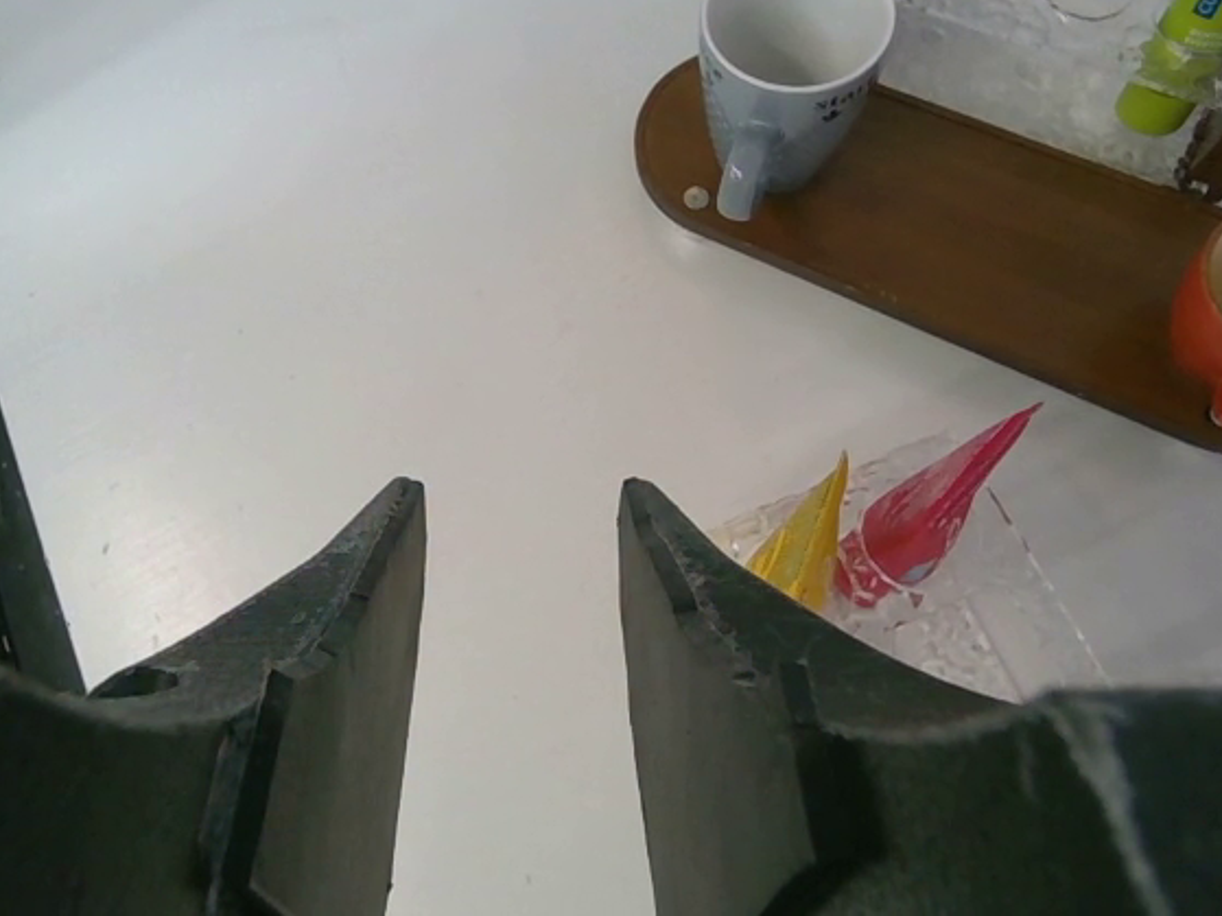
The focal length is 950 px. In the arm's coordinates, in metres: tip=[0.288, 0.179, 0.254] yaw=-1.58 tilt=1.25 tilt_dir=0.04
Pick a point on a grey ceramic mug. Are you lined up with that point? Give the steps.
Grey ceramic mug: pixel (799, 18)
Spot straight below the gripper: (617, 646)
Gap right in the picture ≈ 0.083 m
Gap up in the picture ≈ 0.226 m
Picture right, in the arm's axes = (cos(yaw), sin(yaw)) = (cos(-1.58), sin(-1.58)) = (-0.009, -1.000)
Picture up, in the arm's axes = (-sin(yaw), cos(yaw)) = (1.000, -0.009)
Move = gap right × picture right + gap up × picture up = 0.083 × (-0.009, -1.000) + 0.226 × (1.000, -0.009) = (0.225, -0.085) m
New position = tip + move = (0.288, 0.179) + (0.225, -0.085) = (0.513, 0.094) m
Distance to move = √(0.225² + (-0.085)²) = 0.241 m
Lined up (within 0.02 m)? 0.241 ≥ 0.02, so no
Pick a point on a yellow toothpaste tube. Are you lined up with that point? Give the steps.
Yellow toothpaste tube: pixel (1183, 57)
Spot straight below the gripper: (617, 646)
Gap right in the picture ≈ 0.233 m
Gap up in the picture ≈ 0.215 m
Picture right, in the arm's axes = (cos(yaw), sin(yaw)) = (cos(-1.58), sin(-1.58)) = (-0.009, -1.000)
Picture up, in the arm's axes = (-sin(yaw), cos(yaw)) = (1.000, -0.009)
Move = gap right × picture right + gap up × picture up = 0.233 × (-0.009, -1.000) + 0.215 × (1.000, -0.009) = (0.213, -0.235) m
New position = tip + move = (0.288, 0.179) + (0.213, -0.235) = (0.501, -0.056) m
Distance to move = √(0.213² + (-0.235)²) = 0.317 m
Lined up (within 0.02 m)? 0.317 ≥ 0.02, so no
